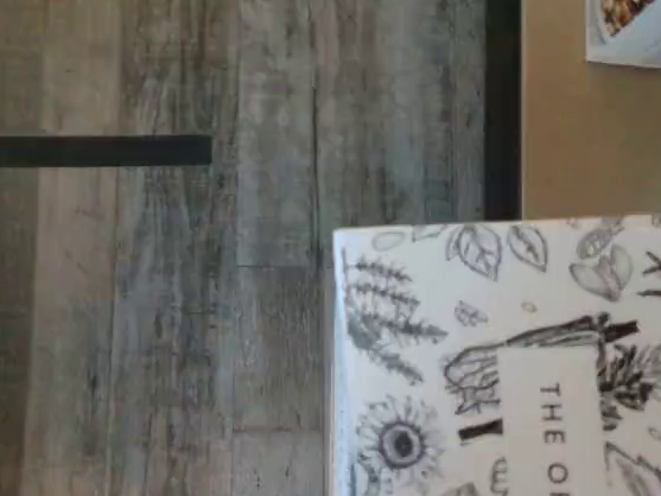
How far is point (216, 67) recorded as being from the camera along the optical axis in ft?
1.452

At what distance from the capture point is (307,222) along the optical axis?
17.10 inches

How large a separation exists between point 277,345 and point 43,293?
0.141m

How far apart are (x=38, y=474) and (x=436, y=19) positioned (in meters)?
0.361

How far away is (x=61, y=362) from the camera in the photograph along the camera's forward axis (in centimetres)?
41.9

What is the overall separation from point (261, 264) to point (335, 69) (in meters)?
0.129

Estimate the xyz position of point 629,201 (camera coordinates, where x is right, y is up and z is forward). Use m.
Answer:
(0.152, 0.024, 0.367)

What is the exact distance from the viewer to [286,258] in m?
0.431

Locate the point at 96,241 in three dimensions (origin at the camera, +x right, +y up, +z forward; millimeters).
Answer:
(-140, 4, 428)

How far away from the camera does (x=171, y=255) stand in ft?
1.407

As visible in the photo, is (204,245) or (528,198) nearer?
(528,198)

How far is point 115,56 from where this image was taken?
44.1cm

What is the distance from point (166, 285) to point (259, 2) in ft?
0.604

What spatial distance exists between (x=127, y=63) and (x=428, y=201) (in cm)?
20.3

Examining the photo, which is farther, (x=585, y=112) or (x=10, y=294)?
(x=10, y=294)

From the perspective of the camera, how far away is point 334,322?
1.408 feet

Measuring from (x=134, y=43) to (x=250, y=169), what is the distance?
0.106 m

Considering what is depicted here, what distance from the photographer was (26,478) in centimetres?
41.0

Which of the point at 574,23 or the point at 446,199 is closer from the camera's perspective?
the point at 574,23

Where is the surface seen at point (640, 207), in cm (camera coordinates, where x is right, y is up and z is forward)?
(15.7, 2.1, 36.7)

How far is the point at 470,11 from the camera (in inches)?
17.91
